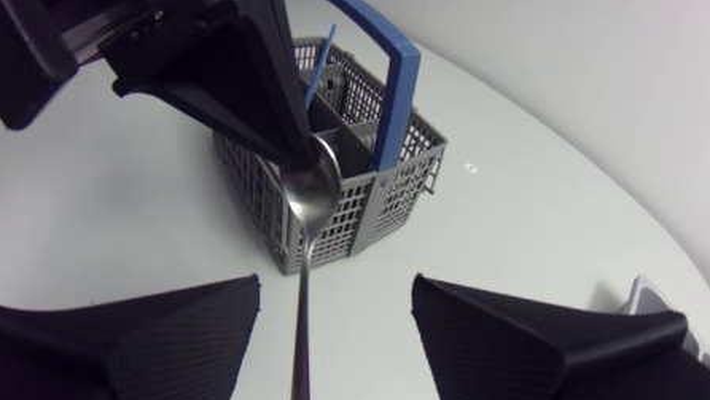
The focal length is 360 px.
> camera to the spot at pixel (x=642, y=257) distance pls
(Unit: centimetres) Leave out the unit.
42.7
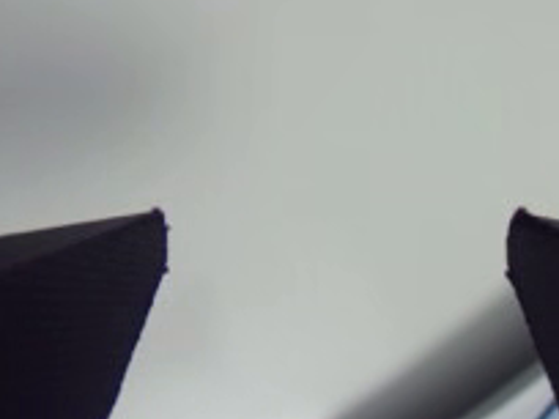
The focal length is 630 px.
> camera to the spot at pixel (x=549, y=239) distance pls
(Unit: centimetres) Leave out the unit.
9.1
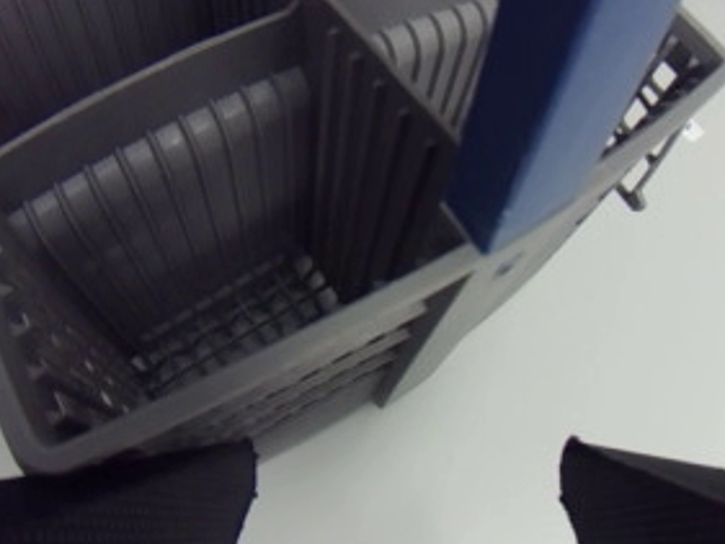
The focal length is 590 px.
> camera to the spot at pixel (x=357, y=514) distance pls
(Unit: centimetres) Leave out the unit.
17.2
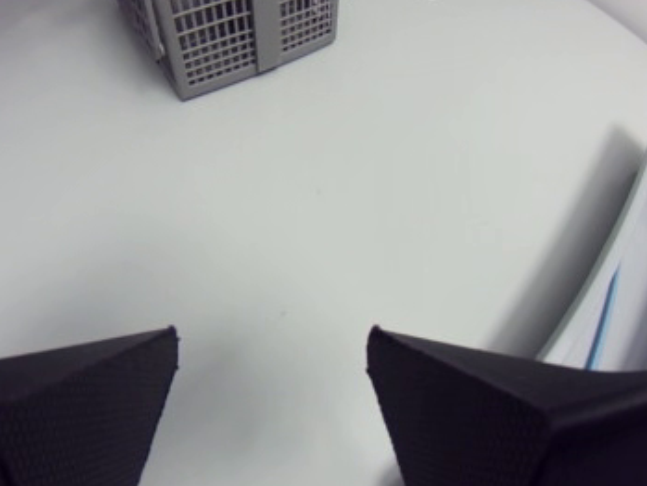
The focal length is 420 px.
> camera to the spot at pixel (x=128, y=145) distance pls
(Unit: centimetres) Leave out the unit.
27.3
